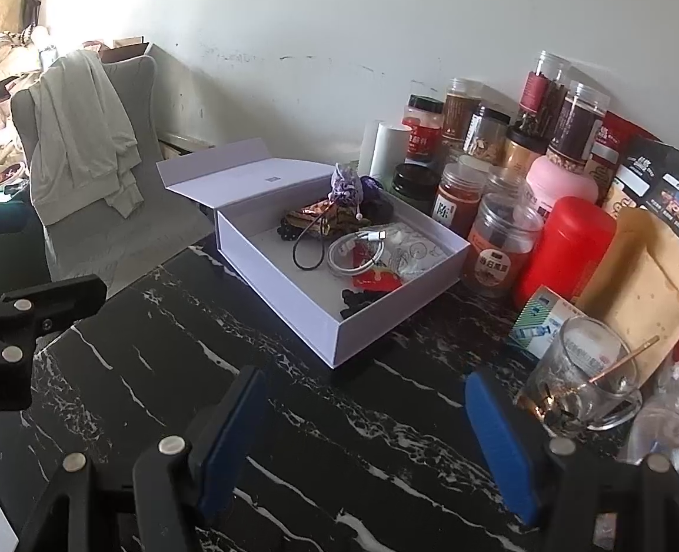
Q: camera to the surface at (467, 122) distance pls
Answer in inches.
A: That's 20.6in.
Q: Give a pixel on the black marble table, and its distance along the optical axis in inches.
A: (309, 458), 10.5in
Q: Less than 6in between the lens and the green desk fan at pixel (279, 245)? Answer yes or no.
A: This image doesn't seem to have a green desk fan in it.
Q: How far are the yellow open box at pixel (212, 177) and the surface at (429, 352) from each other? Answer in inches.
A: I can't spot any yellow open box.
